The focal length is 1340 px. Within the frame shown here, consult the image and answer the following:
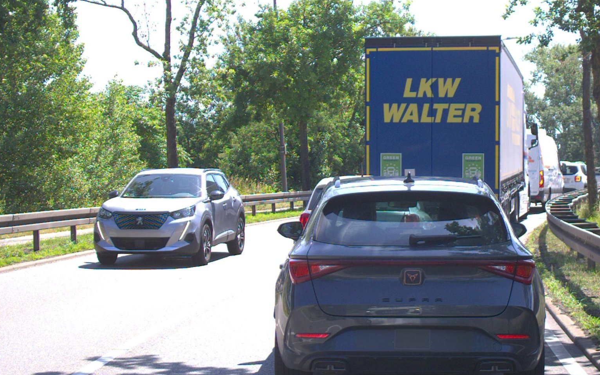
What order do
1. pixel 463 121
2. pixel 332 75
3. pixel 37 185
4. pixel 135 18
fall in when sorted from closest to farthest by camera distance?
pixel 463 121, pixel 135 18, pixel 37 185, pixel 332 75

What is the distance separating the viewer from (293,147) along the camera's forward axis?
5390 centimetres

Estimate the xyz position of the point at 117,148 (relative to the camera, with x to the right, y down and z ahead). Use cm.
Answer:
(-591, -127, 4334)

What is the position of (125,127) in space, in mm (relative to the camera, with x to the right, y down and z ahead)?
(-5875, -2025, 44990)

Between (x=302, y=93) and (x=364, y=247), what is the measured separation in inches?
1493

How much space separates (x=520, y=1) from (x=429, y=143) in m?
4.76

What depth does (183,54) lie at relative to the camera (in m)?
35.4

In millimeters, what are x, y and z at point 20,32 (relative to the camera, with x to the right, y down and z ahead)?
(-4910, -2706, 23512)

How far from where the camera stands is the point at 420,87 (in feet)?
82.6

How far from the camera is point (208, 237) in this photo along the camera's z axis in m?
21.4

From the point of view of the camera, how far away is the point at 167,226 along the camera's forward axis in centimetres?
2151

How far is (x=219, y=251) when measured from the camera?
2192cm

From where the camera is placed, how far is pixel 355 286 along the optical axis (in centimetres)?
782

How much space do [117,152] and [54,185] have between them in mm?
6326

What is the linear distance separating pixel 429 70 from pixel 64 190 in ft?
51.3

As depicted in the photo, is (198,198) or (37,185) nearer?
(198,198)

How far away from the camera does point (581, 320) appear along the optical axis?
12.7m

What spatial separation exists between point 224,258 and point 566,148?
2798 centimetres

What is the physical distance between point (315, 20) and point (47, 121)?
1322 centimetres

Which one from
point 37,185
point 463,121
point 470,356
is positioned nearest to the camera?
point 470,356

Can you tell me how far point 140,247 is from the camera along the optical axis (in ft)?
70.4

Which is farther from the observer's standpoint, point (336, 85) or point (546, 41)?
point (336, 85)

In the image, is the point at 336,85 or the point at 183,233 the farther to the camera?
the point at 336,85
